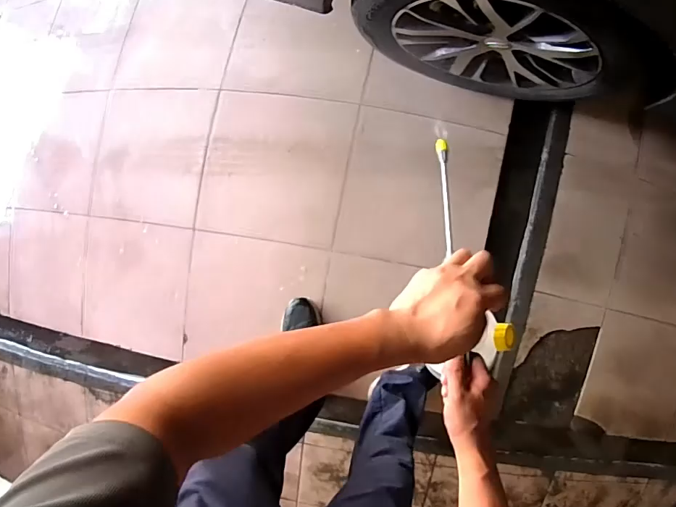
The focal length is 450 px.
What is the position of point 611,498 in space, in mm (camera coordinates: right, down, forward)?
(879, 776, 1085)

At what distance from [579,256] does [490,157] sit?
13.92 inches

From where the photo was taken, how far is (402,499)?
0.660 meters

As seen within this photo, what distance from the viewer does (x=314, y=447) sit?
117.9 centimetres

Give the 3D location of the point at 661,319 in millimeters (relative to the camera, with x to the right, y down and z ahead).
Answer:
(926, 157, 1030)

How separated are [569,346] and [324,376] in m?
1.000

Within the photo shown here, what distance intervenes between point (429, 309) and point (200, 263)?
914 mm

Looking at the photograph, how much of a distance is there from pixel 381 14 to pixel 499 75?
0.354 meters

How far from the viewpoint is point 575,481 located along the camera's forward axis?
1.102 meters

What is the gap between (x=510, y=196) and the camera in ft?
3.611

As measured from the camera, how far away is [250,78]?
3.713 ft

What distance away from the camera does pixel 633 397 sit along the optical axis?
1.062 m

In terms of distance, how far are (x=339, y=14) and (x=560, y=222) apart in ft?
2.691

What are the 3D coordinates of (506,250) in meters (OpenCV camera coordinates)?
(0.435, -0.016, 1.106)

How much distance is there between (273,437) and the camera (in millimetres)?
633

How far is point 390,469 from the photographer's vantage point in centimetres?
69.5

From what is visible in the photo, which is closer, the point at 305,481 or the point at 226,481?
the point at 226,481

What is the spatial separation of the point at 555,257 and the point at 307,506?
3.406ft

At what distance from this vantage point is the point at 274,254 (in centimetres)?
116.4
